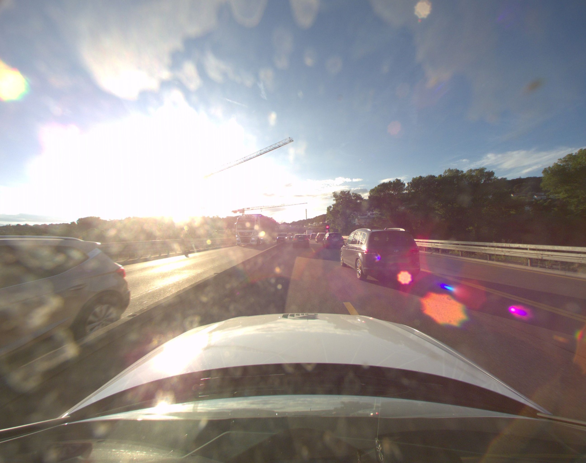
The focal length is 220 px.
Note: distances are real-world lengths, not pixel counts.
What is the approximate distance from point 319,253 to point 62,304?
14.2 metres

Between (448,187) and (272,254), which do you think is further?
(448,187)

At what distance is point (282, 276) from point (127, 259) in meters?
4.71

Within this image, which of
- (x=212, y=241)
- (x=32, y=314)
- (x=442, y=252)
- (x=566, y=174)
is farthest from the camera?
(x=566, y=174)

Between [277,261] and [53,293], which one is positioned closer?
[53,293]

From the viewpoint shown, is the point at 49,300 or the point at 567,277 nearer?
the point at 49,300

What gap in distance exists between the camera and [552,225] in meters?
58.8

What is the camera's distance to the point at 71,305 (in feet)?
8.57

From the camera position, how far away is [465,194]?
74.6 m

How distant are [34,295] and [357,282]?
601 centimetres

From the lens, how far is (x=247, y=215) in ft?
97.7

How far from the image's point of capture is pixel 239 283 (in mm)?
6402

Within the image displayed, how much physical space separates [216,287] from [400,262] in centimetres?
468

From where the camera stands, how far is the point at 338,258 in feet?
41.7

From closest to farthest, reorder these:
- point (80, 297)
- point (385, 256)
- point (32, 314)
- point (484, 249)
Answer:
1. point (32, 314)
2. point (80, 297)
3. point (385, 256)
4. point (484, 249)

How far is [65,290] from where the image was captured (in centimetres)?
254

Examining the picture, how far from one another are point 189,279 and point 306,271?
4.12 meters

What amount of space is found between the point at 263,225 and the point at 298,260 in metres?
19.4

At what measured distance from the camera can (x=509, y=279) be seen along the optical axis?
22.6 ft

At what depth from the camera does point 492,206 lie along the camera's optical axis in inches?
3041

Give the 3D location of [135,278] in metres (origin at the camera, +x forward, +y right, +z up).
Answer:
(3.64, -2.69, -0.79)

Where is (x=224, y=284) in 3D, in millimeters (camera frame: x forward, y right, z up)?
(5507, -1824, -1353)

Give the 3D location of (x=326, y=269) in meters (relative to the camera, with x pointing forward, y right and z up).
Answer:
(8.86, 1.19, -1.56)
